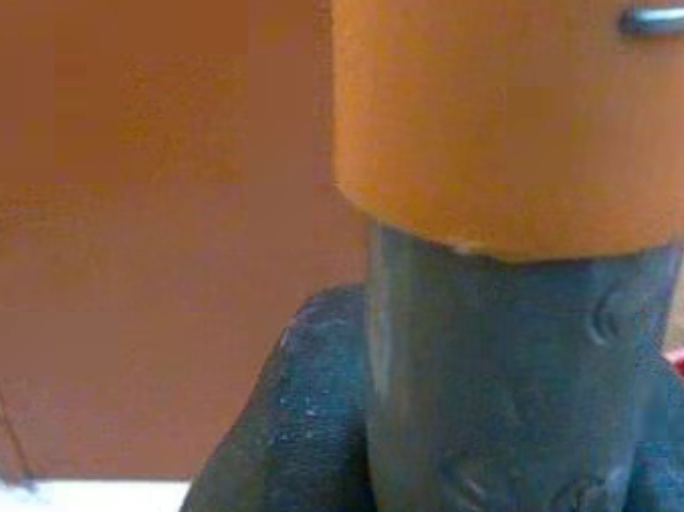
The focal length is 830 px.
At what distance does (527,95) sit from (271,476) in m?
0.033

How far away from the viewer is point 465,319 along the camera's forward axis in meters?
0.062

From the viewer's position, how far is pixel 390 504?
6.1 centimetres

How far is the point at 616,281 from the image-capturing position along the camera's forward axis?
0.195 ft

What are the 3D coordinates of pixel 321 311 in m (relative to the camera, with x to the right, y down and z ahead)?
(-0.002, 0.005, 0.079)

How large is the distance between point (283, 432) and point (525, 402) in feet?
0.063

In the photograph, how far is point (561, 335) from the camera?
6.1cm

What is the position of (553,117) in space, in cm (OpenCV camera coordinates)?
(1.4, -0.9, 5.2)

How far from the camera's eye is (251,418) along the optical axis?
0.069 metres

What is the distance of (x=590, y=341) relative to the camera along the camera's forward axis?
0.061 meters

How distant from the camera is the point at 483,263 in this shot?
59mm

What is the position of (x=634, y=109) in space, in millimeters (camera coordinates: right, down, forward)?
(19, -9, 52)

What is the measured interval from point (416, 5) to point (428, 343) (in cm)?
2.5

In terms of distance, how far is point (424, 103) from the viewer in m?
0.055

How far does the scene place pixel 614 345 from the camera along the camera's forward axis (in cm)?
6.1
